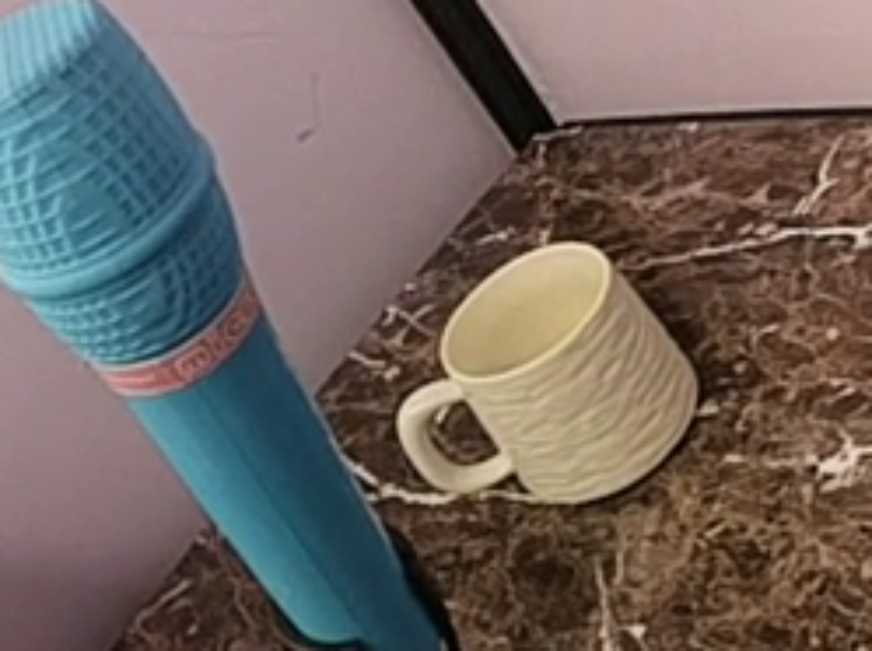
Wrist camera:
Q1. To centre the blue microphone, which direction would be counterproductive to pan, left or right?
A1. right

Q2. From the camera's view, is the claim 'the cream mug is not right of the blue microphone' mistaken?
A2. yes

Q3. In a depth map coloured red for near and blue for far, would the cream mug be bluer than the blue microphone?
A3. yes

